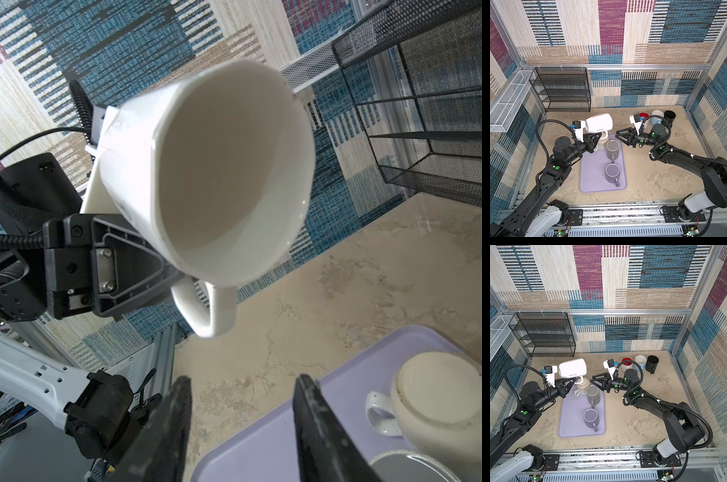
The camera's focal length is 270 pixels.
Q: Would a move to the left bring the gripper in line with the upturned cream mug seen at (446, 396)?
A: no
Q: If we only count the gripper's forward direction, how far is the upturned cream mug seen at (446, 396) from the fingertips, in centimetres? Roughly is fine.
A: 8 centimetres
